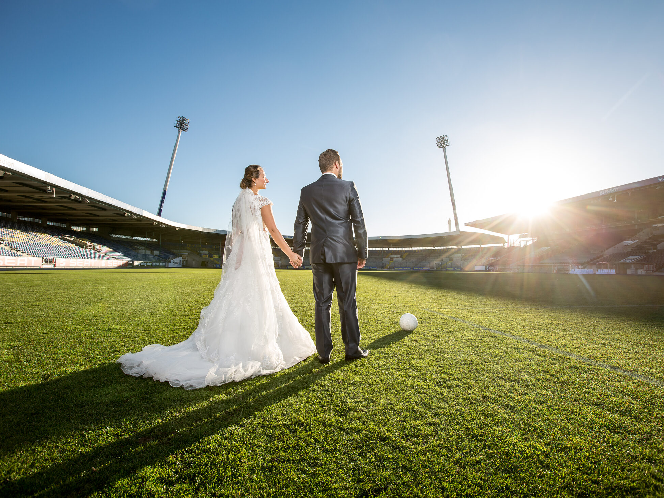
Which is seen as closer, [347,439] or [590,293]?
[347,439]

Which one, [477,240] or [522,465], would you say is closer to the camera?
[522,465]

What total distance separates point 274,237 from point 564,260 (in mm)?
32189

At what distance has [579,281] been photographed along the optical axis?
13.5 meters

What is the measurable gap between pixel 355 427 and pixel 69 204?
3429cm

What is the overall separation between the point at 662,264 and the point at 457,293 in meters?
22.6

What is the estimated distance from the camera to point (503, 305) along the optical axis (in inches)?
243

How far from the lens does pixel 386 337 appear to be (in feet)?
11.9

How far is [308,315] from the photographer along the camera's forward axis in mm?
5181

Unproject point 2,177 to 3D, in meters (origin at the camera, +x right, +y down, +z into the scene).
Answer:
(-20.56, -4.45, 19.42)

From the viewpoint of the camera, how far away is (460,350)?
9.97 ft

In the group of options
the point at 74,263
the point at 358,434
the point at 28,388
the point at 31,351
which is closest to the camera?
the point at 358,434

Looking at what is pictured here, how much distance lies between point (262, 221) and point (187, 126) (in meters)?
49.2

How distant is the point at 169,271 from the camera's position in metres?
23.5

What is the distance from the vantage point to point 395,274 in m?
21.9

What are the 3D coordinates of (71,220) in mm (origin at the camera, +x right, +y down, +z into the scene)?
(-28961, -3159, 34352)

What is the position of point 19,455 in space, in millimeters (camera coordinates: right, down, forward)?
(-1460, 967, 1451)

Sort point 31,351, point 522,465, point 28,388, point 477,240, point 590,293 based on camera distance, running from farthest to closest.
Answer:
point 477,240 → point 590,293 → point 31,351 → point 28,388 → point 522,465

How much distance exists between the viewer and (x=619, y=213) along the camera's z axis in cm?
2567

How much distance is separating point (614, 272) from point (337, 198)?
27836 mm

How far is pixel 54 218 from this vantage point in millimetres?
33451

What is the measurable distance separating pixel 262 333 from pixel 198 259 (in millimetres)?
46077

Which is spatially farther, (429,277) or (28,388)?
(429,277)
